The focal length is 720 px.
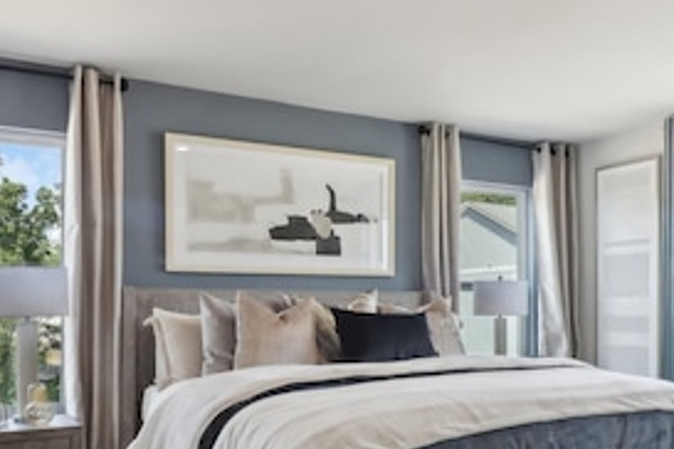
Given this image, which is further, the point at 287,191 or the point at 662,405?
the point at 287,191

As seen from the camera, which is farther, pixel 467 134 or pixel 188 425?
pixel 467 134

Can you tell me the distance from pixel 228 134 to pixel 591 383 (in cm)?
262

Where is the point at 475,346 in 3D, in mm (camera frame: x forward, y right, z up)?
(5466, 1067, -956)

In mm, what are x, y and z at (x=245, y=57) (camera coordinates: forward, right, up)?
(3886, -462, 823)

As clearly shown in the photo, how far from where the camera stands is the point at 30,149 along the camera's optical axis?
13.3ft

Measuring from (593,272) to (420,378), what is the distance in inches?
125

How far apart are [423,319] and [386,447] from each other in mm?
1823

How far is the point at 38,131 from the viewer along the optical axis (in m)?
3.98

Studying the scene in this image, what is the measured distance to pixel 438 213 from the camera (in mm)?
5054

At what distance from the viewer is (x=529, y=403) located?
2464 mm

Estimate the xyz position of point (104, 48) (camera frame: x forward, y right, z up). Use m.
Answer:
(3.77, -1.14, 0.84)

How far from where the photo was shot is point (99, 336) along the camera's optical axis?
12.4 ft

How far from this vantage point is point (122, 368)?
3835 mm

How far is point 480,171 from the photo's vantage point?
18.1 feet

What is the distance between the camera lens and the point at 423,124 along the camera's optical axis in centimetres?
517

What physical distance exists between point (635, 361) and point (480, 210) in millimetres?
1601

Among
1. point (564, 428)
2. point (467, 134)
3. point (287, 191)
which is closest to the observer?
point (564, 428)

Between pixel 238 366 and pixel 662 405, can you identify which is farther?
pixel 238 366

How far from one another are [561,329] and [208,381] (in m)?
3.24

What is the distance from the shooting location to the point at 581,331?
5.54m

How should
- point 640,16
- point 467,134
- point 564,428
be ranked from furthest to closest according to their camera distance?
point 467,134
point 640,16
point 564,428

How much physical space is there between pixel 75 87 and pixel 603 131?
12.0 feet
